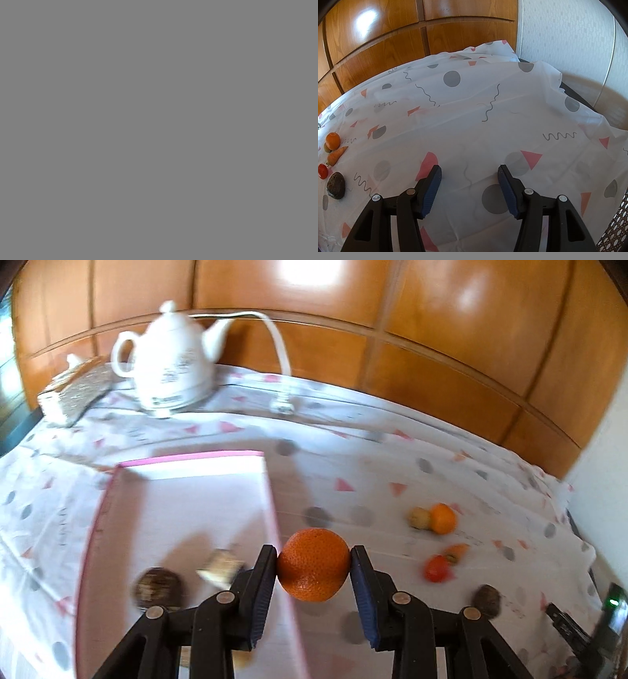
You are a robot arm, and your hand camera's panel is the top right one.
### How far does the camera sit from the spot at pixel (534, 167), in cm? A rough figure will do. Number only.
12

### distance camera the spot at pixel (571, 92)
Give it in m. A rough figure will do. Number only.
0.24

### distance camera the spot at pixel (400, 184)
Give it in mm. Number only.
105

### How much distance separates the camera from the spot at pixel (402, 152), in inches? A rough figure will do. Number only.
5

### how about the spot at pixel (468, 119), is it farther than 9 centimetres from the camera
Yes.

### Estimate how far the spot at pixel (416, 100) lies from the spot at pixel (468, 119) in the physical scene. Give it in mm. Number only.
117

